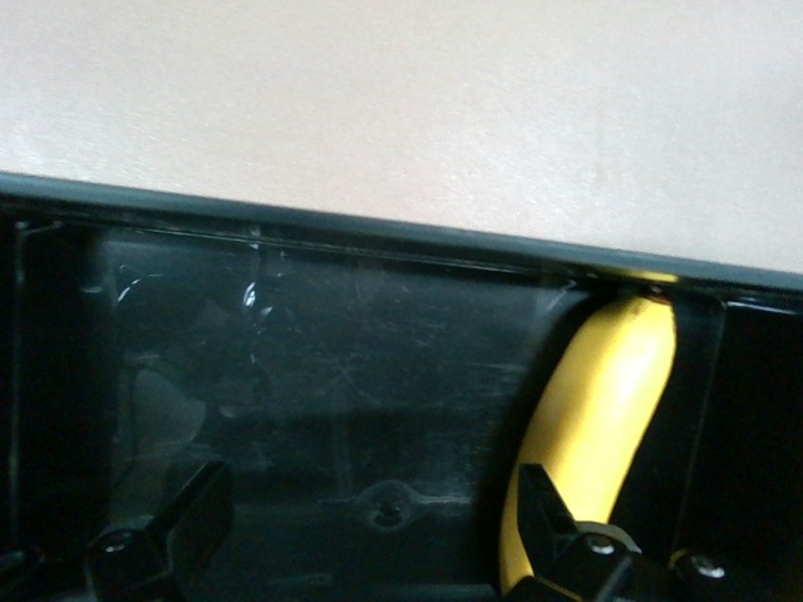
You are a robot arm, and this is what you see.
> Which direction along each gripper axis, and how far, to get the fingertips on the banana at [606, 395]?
right by 8.8cm, then up by 2.6cm, then forward by 2.5cm
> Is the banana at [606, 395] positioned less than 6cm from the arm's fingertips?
no
